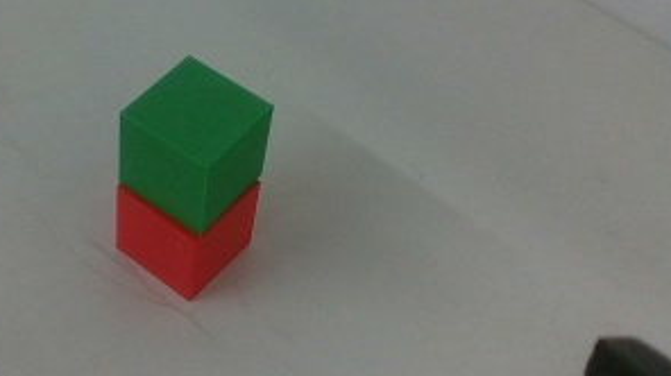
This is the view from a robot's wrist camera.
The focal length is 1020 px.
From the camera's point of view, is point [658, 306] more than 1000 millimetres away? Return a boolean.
false

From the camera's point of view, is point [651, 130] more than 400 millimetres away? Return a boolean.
true

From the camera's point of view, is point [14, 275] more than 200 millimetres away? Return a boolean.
true

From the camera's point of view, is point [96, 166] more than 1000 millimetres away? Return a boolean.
false

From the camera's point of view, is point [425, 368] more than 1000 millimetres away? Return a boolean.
false

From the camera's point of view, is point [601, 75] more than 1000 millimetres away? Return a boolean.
false

